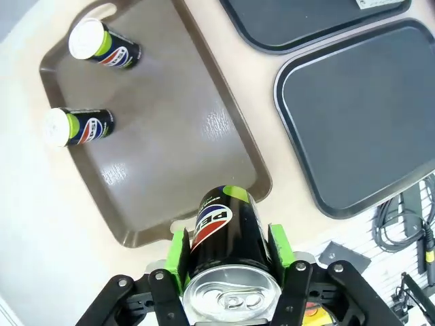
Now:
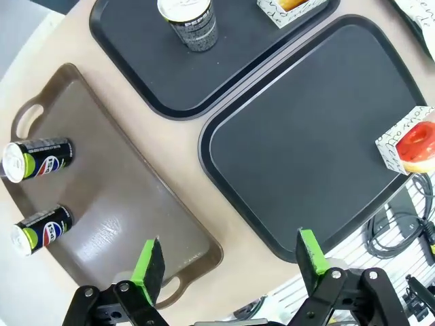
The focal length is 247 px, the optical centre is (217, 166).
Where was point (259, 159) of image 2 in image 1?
[323, 108]
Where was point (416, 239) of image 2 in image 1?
[416, 242]
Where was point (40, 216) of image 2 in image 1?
[85, 110]
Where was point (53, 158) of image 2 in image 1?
[125, 51]
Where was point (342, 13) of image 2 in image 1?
[409, 16]
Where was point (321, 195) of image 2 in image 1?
[365, 158]
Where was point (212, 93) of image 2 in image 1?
[296, 39]
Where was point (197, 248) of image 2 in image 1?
[243, 179]
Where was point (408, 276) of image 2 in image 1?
[404, 273]
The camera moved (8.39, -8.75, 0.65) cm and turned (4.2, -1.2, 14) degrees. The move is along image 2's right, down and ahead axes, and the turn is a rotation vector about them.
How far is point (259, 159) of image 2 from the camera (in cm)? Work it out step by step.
Match in image 1: (323, 108)
Lens distortion: too large to triangulate
Depth ≈ 33.4 cm
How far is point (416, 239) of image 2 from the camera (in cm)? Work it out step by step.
Match in image 1: (416, 242)
Lens distortion: too large to triangulate
Depth ≈ 49.4 cm
